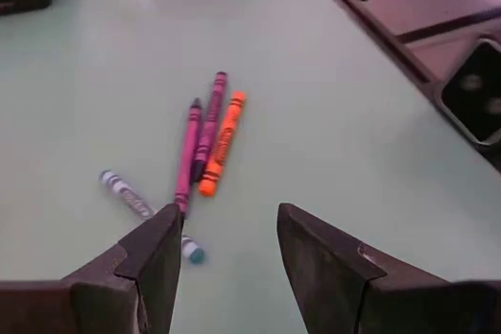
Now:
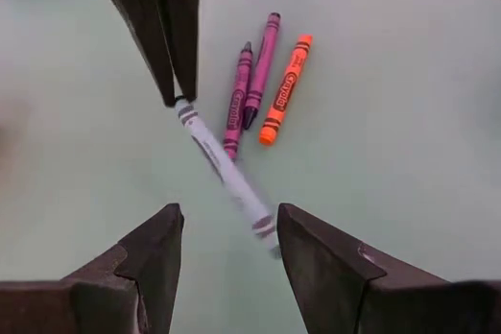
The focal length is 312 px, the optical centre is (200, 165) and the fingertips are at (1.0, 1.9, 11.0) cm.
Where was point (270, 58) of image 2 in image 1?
[217, 112]
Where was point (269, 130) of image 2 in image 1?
[208, 182]
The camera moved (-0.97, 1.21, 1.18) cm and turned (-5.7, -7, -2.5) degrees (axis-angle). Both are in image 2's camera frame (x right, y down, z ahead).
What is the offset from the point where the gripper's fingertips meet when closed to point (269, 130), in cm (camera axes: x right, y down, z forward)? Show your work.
In image 1: (208, 182)
Lens distortion: small
With the camera's turn undone = (208, 182) rotated by (5.7, 7, 2.5) degrees = (246, 152)
Parallax in x = 246 - 269 = -23 px
Pixels from centre = 246 - 200 = 46 px
Depth = (focal length * move right - pixels from centre * move ahead) / parallax = (312 * (-0.97) - 46 * 1.18) / (-23) = (-302.64 - 54.28) / (-23) = -356.92 / (-23) = 15.5 cm
Right of the camera = (x - centre x) * depth / focal length = (269 - 200) * 15.5 / 312 = 3.4 cm
Down from the camera = (y - centre y) * depth / focal length = (130 - 165) * 15.5 / 312 = -1.7 cm
From the fingertips = (right, down, depth) - fingertips = (3.4, -1.7, 15.5) - (1.0, 1.9, 11.0) = (2.4, -3.6, 4.5) cm
If I closed now, would that point be between the fingertips? no
